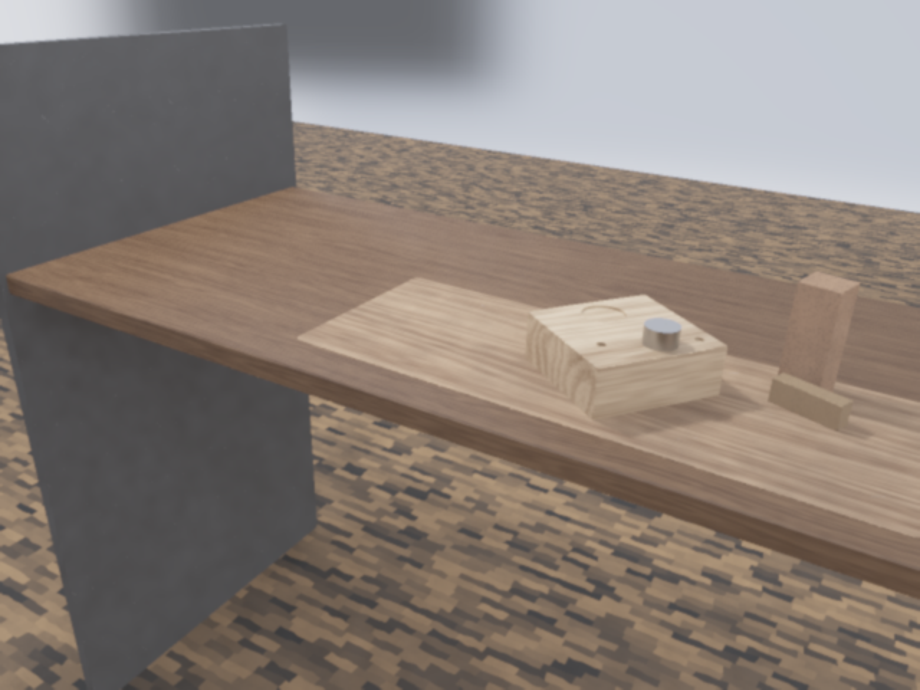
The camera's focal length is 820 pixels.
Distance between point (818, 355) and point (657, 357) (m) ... 0.169 meters
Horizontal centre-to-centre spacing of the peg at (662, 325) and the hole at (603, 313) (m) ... 0.089 meters
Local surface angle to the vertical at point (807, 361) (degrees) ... 0 degrees
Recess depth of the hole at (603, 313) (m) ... 0.003 meters
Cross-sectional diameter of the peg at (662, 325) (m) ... 0.038 meters
